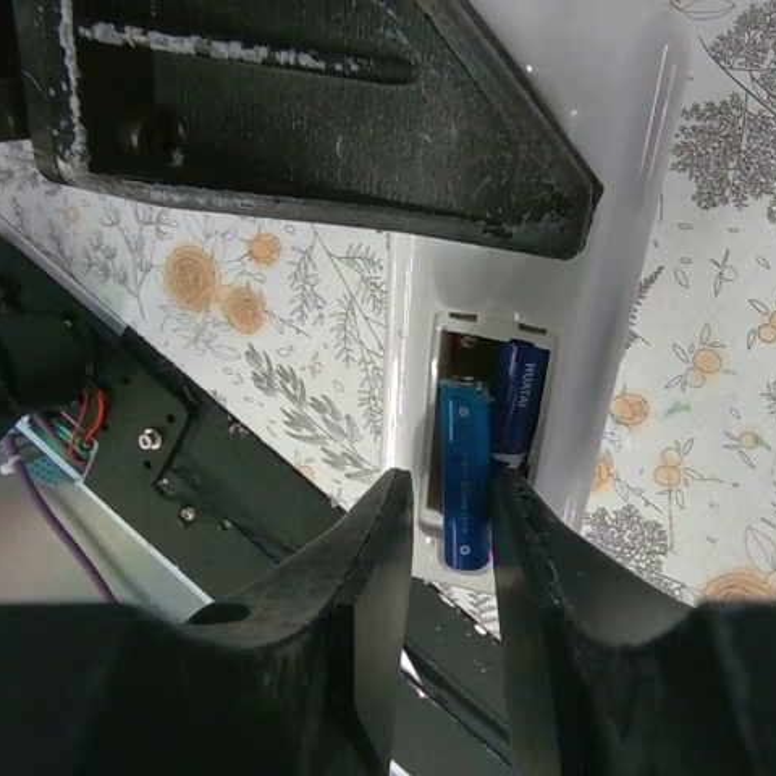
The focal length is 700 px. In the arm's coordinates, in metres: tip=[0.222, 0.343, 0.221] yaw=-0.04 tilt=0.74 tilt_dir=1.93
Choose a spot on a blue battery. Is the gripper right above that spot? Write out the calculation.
Blue battery: pixel (464, 404)
Going straight down, the gripper lands at: (450, 481)
Gap right in the picture ≈ 0.006 m
Gap up in the picture ≈ 0.018 m
Picture right, in the arm's axes = (cos(yaw), sin(yaw)) = (cos(-0.04), sin(-0.04)) = (0.999, -0.040)
Picture up, in the arm's axes = (-sin(yaw), cos(yaw)) = (0.040, 0.999)
Move = gap right * picture right + gap up * picture up = 0.006 * (0.999, -0.040) + 0.018 * (0.040, 0.999) = (0.007, 0.018) m
Goal = tip + move = (0.222, 0.343) + (0.007, 0.018) = (0.229, 0.361) m
Distance to move = sqrt(0.007^2 + 0.018^2) = 0.019 m
Lined up (within 0.02 m)? 0.019 < 0.02, so yes
